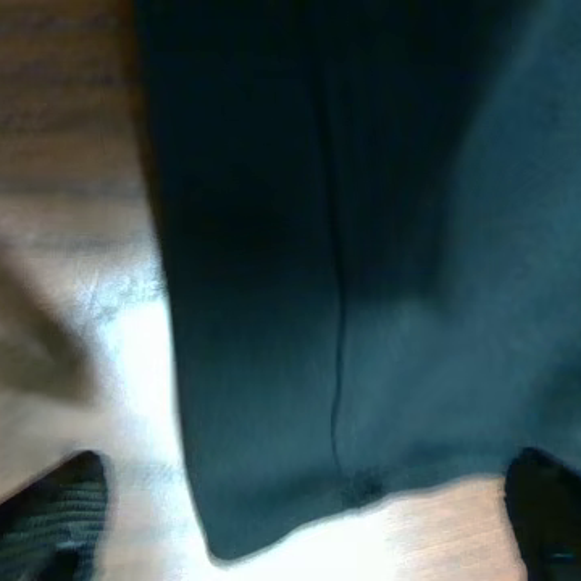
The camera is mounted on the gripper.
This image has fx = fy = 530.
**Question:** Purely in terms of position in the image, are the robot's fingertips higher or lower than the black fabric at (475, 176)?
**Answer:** Lower.

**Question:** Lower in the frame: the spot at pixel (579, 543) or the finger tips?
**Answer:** The spot at pixel (579, 543).

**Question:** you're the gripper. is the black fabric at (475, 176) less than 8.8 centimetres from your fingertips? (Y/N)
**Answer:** Y.

